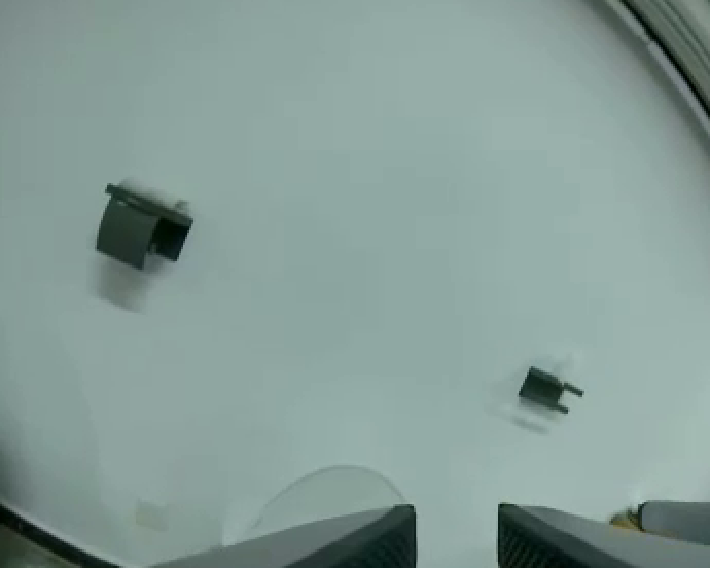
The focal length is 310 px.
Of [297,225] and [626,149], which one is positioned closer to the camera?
[297,225]

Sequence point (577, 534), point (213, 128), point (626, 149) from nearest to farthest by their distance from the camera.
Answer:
point (577, 534)
point (213, 128)
point (626, 149)

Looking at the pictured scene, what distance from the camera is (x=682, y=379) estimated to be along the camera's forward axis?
33.46 inches

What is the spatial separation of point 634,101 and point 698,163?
507 millimetres

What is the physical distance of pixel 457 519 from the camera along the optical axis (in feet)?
2.475

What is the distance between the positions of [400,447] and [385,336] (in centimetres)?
30.6

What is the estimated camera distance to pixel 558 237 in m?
0.787

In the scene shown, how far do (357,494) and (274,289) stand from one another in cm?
46.3

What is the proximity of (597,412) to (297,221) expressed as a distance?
112.3cm

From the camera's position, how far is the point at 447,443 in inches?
29.81

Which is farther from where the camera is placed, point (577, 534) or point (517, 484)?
point (517, 484)

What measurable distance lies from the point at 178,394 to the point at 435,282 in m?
0.670

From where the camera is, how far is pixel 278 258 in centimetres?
72.7

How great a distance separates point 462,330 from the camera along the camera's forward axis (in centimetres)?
76.3

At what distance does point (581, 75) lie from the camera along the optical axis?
79.4 centimetres

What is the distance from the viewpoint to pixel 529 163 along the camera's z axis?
77.7 centimetres

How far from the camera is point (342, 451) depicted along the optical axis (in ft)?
2.408

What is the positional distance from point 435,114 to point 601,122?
0.602 meters

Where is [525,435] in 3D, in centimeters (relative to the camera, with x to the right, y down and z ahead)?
(51.0, 46.1, 77.9)

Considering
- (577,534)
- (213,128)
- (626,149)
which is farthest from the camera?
(626,149)

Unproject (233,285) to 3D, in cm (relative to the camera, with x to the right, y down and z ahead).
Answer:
(-26.9, -0.3, 71.9)

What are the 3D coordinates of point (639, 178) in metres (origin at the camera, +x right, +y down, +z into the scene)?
(0.956, -0.445, 0.817)

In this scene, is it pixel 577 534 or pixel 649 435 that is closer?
pixel 577 534
